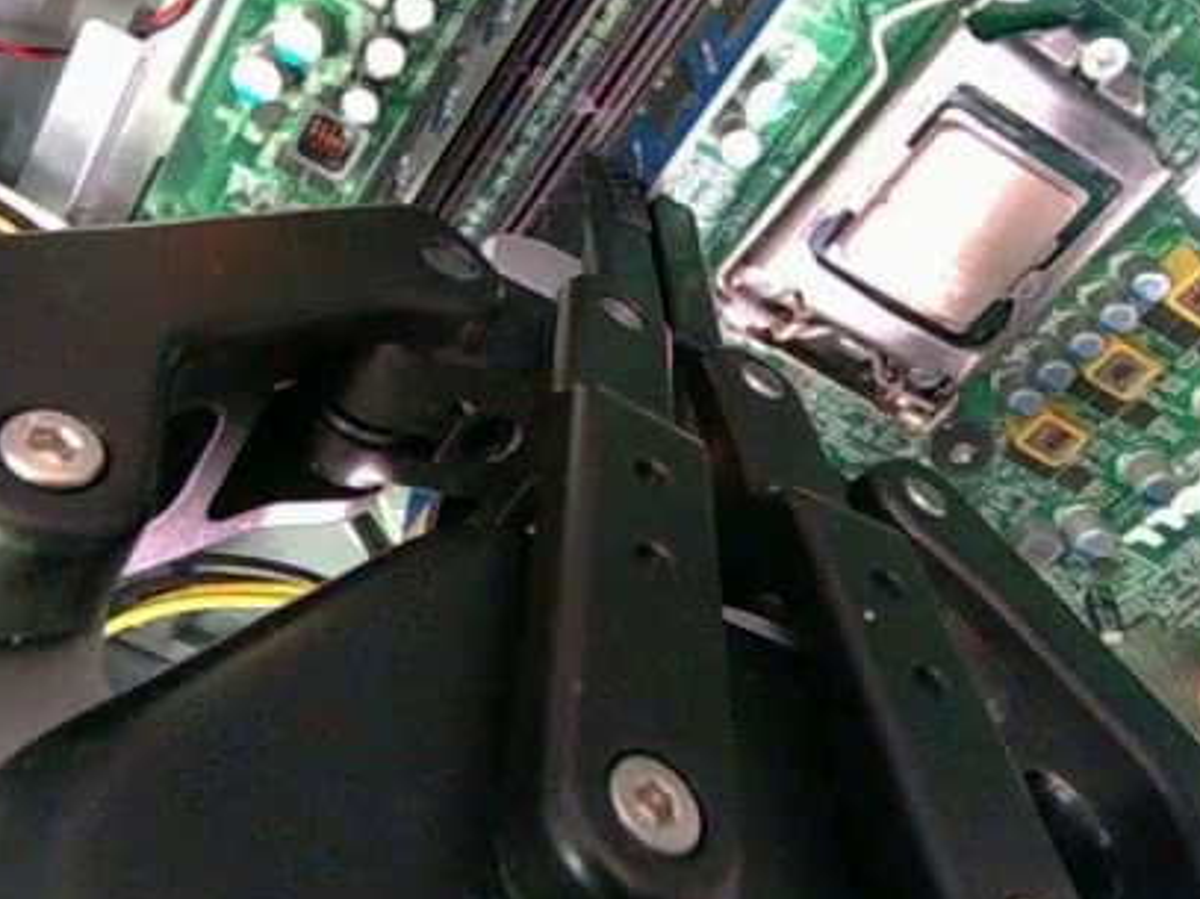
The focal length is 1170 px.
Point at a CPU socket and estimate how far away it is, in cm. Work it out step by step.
Pixel: (989, 175)
Edge pixels: (808, 360), (1079, 80)
Span in the image = sqrt((1079 - 808)^2 + (360 - 80)^2) = 390 px
Real span: about 6.4 cm
Distance from the camera = focal length * real span / span in the image = 1170 * 6.4 / 390 = 19.2 cm
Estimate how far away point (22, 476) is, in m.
0.07
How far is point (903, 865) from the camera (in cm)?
7.2
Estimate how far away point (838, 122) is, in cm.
18.8
